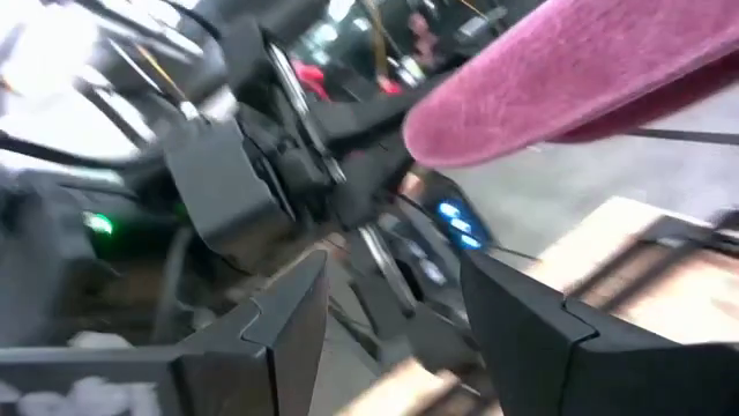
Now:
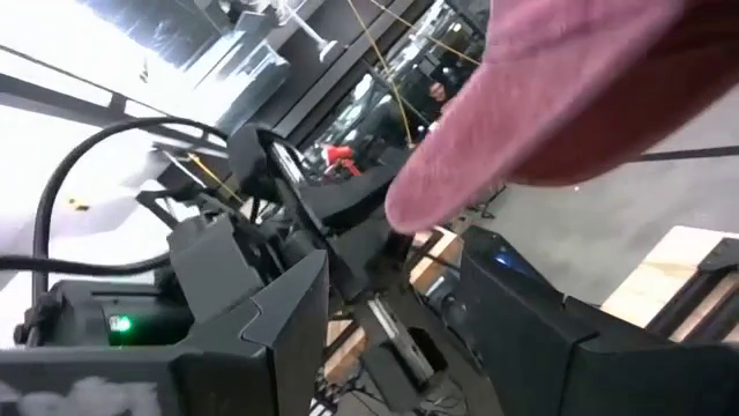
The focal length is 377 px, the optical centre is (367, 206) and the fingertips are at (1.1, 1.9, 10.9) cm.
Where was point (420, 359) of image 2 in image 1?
[406, 289]
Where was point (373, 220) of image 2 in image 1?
[381, 149]
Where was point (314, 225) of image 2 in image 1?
[313, 145]
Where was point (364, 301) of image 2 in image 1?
[356, 226]
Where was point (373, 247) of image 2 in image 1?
[377, 179]
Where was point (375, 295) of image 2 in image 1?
[367, 222]
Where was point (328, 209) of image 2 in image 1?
[335, 131]
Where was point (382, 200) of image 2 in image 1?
[395, 130]
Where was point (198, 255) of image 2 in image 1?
[201, 161]
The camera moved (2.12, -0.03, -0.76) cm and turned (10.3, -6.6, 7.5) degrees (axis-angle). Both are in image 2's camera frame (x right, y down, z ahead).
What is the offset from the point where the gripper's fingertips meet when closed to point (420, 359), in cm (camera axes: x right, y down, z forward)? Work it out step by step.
In image 1: (406, 289)
Lens distortion: small
Without the rotation = (406, 289) rotated by (-10.3, 6.6, -7.5) degrees = (470, 357)
Disparity in x = 470 - 420 = 50 px
Pixels from centre = 470 - 367 = 103 px
Depth = (focal length × move right - pixels from centre × move ahead) / disparity = (377 × 2.12 - 103 × (-0.76)) / 50 = (799.24 - (-78.28)) / 50 = 877.52 / 50 = 17.6 cm
Right of the camera = (x - centre x) × depth / focal length = (420 - 367) × 17.6 / 377 = 2.5 cm
Down from the camera = (y - centre y) × depth / focal length = (359 - 206) × 17.6 / 377 = 7.1 cm
Offset = (right, down, depth) - fingertips = (2.5, 7.1, 17.6) - (1.1, 1.9, 10.9) = (1.4, 5.2, 6.7) cm
Between the fingers? no
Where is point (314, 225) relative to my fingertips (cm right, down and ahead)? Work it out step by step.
In image 1: (313, 145)
Lens distortion: small
Without the rotation = (313, 145) rotated by (-10.3, 6.6, -7.5) degrees = (354, 218)
Disparity in x = 354 - 314 = 40 px
Pixels from centre = 354 - 367 = -13 px
Depth = (focal length × move right - pixels from centre × move ahead) / disparity = (377 × 2.12 - (-13) × (-0.76)) / 40 = (799.24 - 9.88) / 40 = 789.36 / 40 = 19.7 cm
Right of the camera = (x - centre x) × depth / focal length = (314 - 367) × 19.7 / 377 = -2.8 cm
Down from the camera = (y - centre y) × depth / focal length = (225 - 206) × 19.7 / 377 = 1.0 cm
Offset = (right, down, depth) - fingertips = (-2.8, 1.0, 19.7) - (1.1, 1.9, 10.9) = (-3.9, -0.9, 8.8) cm
Between the fingers? no
